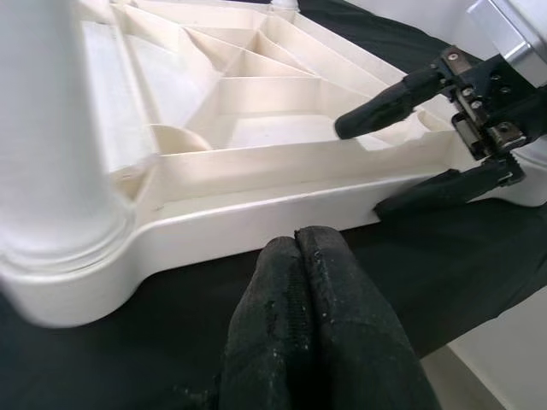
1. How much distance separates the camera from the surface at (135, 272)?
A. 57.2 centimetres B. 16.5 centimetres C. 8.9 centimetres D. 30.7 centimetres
B.
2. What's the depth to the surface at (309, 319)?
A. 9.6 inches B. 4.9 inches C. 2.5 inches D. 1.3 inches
C.
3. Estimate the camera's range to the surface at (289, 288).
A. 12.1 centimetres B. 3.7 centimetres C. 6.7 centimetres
C.
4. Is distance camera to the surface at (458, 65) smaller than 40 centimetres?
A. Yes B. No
A.
